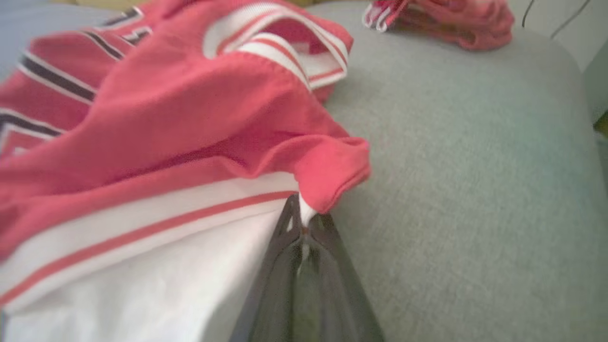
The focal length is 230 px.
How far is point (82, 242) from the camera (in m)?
0.084
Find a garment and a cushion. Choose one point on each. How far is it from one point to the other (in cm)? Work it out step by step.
Garment: pixel (471, 23), depth: about 23.3 cm
Cushion: pixel (471, 223), depth: about 12.3 cm
Difference in the image plane: about 20.7 cm
Depth difference = 23.3 - 12.3 = 11.0 cm
Total distance = sqrt(difference in the image plane^2 + depth difference^2) = sqrt(20.7^2 + 11.0^2) = 23.4 cm
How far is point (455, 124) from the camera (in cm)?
17.5
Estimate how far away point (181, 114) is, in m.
0.094
